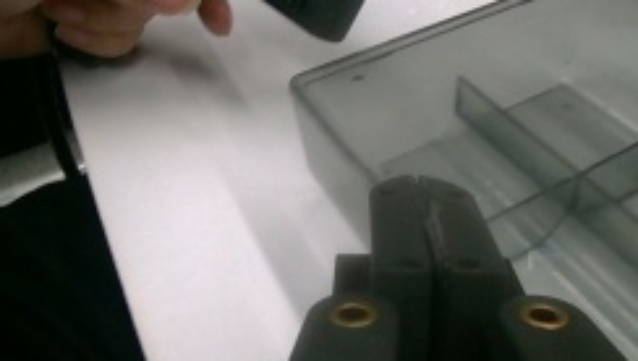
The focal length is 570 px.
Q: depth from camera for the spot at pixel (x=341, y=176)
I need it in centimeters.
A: Roughly 18.1 cm.
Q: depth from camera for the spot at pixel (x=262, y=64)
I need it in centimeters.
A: Roughly 26.7 cm.
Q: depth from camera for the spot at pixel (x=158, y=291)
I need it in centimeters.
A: Roughly 18.3 cm.
